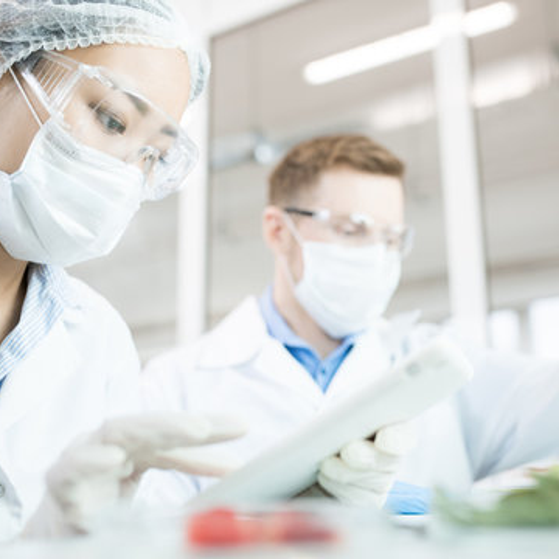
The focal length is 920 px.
For this image, determine the depth of the white face mask near x=59, y=199.
[1] 40.3cm [2] 80.3cm
[2] 80.3cm
longest dimension the white tablet
[1] 32.5cm [2] 19.9cm
[2] 19.9cm
Let me know the length of the clear safety glasses near x=112, y=118.
[1] 10.7cm [2] 17.3cm [3] 28.1cm
[2] 17.3cm
Estimate the distance from the camera to the clear safety glasses near x=112, y=118.
[1] 148.4cm [2] 80.5cm [3] 43.7cm
[2] 80.5cm
